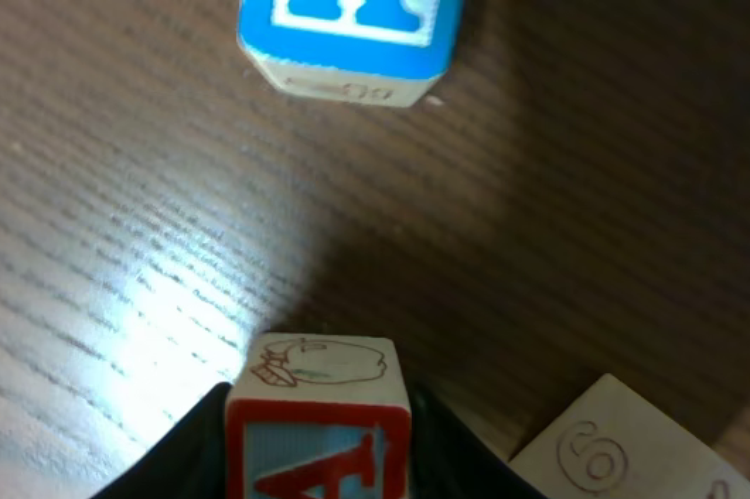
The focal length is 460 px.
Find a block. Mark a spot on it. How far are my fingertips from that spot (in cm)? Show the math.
Where the fingertips would meet: at (310, 421), depth ≈ 9.5 cm
Block: at (317, 409), depth ≈ 7.1 cm
Forward = object depth - fingertip depth = 7.1 - 9.5 = -2.4 cm
Right of the fingertips ≈ 0.1 cm
Down from the fingertips ≈ -1.0 cm
Straight-line distance = √(forward² + right² + down²) = √((-2.4)² + 0.1² + (-1.0)²) = 2.6 cm
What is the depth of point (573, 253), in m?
0.094
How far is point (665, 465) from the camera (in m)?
0.073
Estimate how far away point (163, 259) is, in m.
0.101
